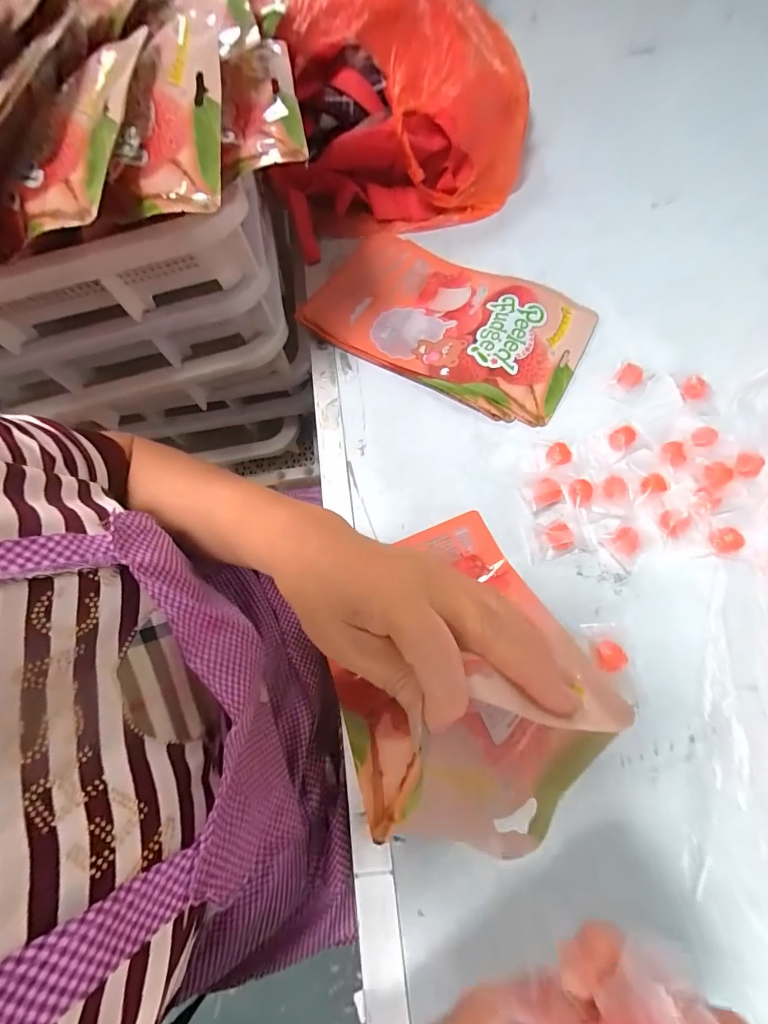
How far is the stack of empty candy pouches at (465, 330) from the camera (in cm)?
42.2
